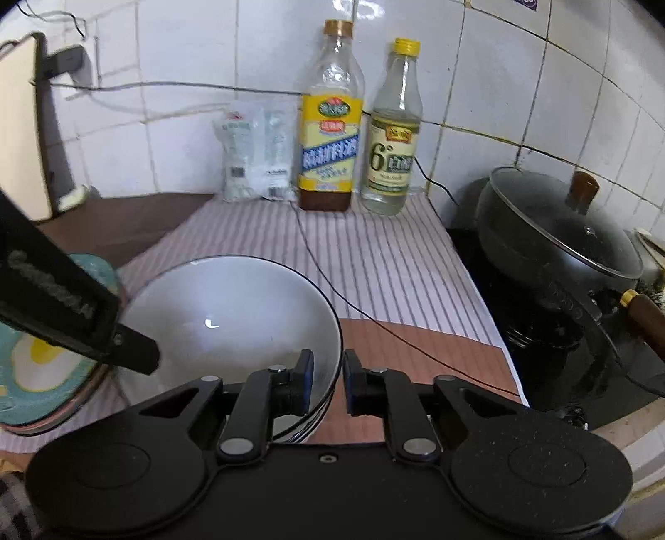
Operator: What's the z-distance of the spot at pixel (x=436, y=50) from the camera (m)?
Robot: About 0.305 m.
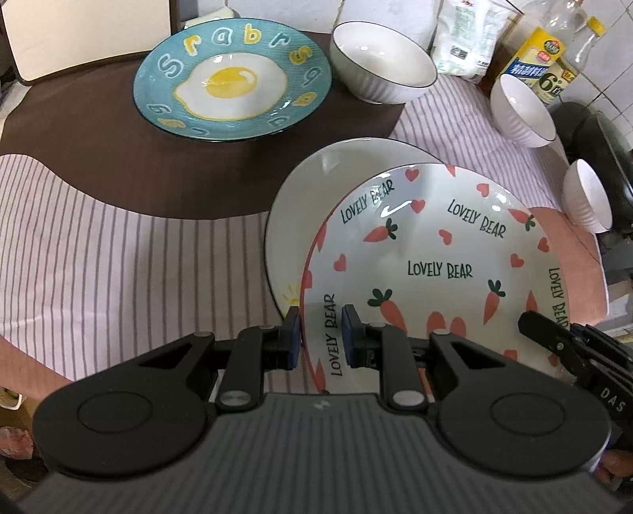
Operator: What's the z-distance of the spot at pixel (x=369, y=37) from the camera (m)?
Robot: About 0.284 m.
